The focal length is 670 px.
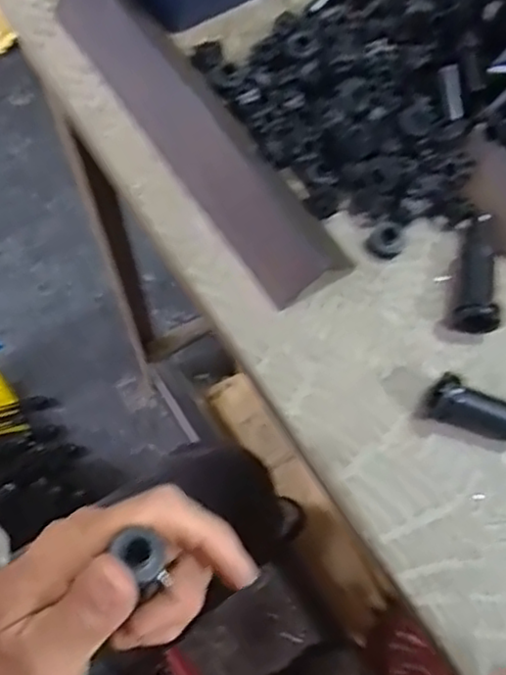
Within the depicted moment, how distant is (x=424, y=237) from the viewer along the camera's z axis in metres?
0.376

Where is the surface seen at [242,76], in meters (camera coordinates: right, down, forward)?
(-0.007, -0.148, 0.392)

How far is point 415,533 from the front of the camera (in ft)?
1.025

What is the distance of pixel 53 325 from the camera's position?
120.1cm

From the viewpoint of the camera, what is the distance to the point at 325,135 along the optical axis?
368mm

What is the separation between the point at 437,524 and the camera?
0.315m

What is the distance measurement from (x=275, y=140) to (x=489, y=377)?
0.171 m

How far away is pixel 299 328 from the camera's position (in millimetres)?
351

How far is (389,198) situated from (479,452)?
0.140m

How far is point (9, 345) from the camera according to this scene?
1.208 m

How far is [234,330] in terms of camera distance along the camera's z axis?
1.131 feet

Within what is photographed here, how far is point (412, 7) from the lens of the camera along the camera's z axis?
1.357 feet

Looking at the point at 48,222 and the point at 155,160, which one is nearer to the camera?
the point at 155,160

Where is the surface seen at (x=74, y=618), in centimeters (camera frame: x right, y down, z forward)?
(-5.7, 9.0, 20.6)

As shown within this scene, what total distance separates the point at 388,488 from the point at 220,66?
26.0 centimetres

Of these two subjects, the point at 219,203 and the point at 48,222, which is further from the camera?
the point at 48,222

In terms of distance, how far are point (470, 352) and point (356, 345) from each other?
5.9cm

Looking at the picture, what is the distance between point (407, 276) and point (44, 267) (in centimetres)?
103.2

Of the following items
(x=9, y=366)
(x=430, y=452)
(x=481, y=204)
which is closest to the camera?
(x=430, y=452)

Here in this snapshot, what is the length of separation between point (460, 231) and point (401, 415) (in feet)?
0.374

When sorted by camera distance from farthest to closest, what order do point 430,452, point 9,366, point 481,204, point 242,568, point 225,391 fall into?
1. point 9,366
2. point 225,391
3. point 481,204
4. point 430,452
5. point 242,568

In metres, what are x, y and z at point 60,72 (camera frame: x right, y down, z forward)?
(-0.116, -0.158, 0.405)
